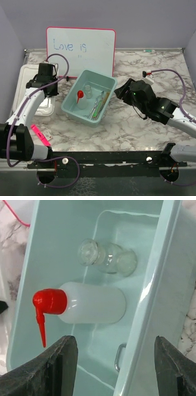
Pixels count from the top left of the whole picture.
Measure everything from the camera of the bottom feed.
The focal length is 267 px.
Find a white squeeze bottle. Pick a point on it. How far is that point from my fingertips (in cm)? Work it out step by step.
Where the fingertips would meet: pixel (114, 342), depth ≈ 14.9 cm
White squeeze bottle: pixel (90, 303), depth ≈ 37.2 cm
Ahead = object depth - fingertip depth = 37.2 - 14.9 = 22.3 cm
Right of the fingertips ≈ -4.2 cm
Down from the fingertips ≈ -2.7 cm
Total distance = √(ahead² + right² + down²) = √(22.3² + (-4.2)² + (-2.7)²) = 22.9 cm
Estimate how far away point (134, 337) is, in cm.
24.6
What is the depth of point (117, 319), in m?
0.432
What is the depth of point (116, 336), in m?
0.441
